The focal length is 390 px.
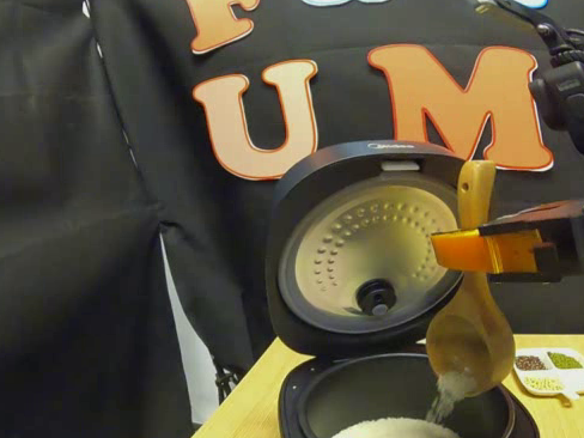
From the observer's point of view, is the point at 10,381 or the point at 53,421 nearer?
the point at 10,381

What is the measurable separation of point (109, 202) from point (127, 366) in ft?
1.581

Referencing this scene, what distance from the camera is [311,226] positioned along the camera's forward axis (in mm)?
321

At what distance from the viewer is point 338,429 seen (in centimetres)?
38.4

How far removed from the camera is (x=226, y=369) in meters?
1.106

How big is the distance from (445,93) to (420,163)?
51.7 centimetres

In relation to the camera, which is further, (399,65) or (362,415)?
(399,65)

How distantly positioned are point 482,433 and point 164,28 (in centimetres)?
117.2

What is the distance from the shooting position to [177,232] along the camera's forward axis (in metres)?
1.021

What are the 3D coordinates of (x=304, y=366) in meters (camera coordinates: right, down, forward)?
(0.018, 0.187, 0.401)

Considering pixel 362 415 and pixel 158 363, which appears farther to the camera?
pixel 158 363

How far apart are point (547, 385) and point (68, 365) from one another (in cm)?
92.9

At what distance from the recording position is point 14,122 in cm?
62.8

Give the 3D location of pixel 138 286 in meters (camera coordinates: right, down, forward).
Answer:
(-0.398, 0.191, 0.919)

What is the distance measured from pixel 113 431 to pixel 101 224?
600 mm

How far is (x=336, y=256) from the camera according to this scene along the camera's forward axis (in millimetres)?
356

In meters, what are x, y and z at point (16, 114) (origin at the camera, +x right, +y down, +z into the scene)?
(-0.559, -0.291, 0.634)

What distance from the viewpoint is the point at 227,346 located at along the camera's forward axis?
108.6 cm

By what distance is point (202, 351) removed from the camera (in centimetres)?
111.0

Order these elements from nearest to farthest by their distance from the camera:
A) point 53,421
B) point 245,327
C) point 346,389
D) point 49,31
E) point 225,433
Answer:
point 346,389 → point 225,433 → point 53,421 → point 49,31 → point 245,327

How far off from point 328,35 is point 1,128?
0.715 m

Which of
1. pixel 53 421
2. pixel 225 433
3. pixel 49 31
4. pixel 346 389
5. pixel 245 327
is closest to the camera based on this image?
pixel 346 389

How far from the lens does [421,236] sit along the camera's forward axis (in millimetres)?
351
